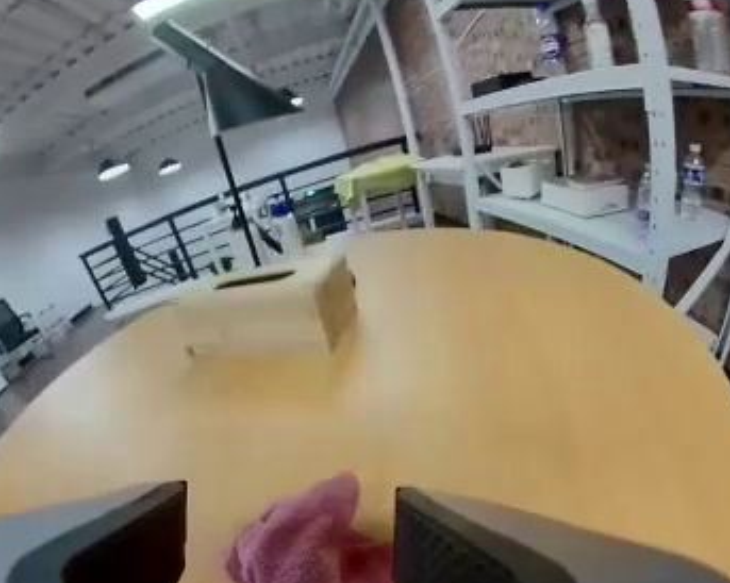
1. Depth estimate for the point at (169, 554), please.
Approximately 2.2 inches.
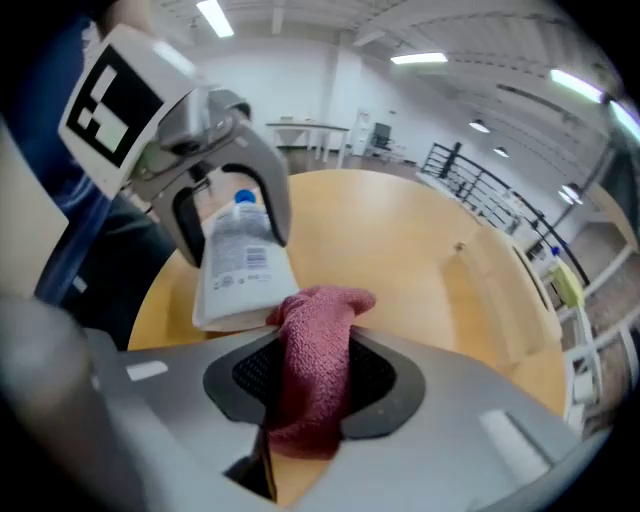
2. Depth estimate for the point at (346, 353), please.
Approximately 2.9 inches.
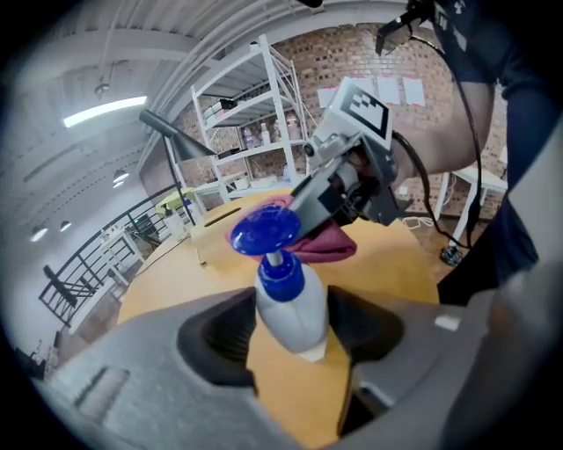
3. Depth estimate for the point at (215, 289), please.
Approximately 10.4 inches.
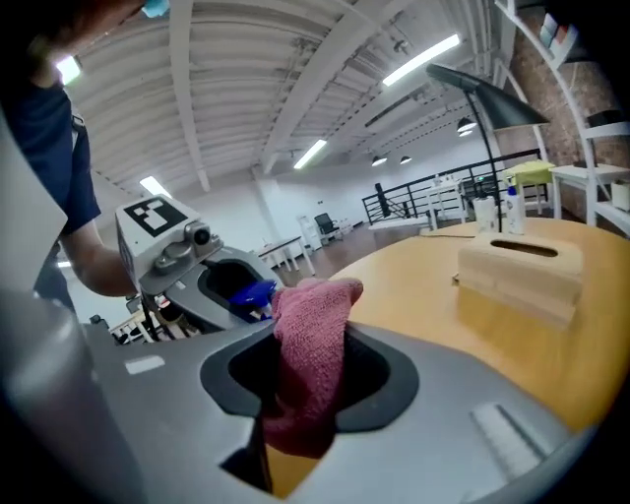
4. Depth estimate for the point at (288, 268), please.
Approximately 133.0 inches.
